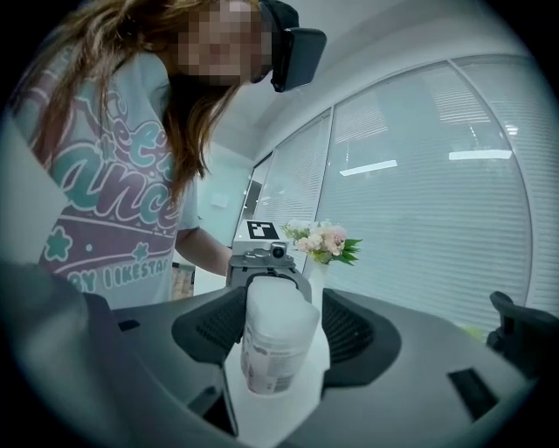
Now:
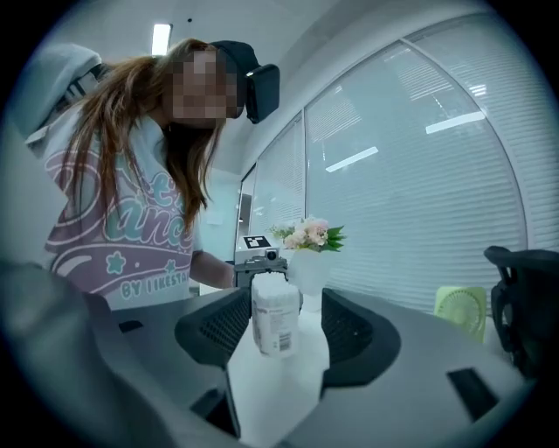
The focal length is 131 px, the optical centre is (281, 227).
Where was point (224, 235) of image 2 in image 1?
[225, 219]
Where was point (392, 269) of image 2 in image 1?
[396, 293]
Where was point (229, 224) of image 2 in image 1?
[233, 208]
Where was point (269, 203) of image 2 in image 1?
[278, 195]
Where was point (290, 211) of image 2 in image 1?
[301, 208]
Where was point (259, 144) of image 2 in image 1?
[280, 134]
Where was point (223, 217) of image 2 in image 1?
[228, 200]
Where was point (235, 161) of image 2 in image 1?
[251, 145]
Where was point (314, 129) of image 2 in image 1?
[341, 128]
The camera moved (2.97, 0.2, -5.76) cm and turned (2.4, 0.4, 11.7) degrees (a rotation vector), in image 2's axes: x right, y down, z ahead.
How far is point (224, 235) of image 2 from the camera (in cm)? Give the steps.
In image 1: (225, 219)
Lens distortion: small
Corrected for the turn = (225, 219) rotated by (-2.4, -0.4, -11.7) degrees = (224, 236)
Parallax in y = 236 - 235 = 1 px, too small to triangulate
Depth by eye ≈ 257.3 cm
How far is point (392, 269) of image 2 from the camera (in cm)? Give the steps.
In image 1: (396, 293)
Lens distortion: too large to triangulate
Depth by eye ≈ 43.8 cm
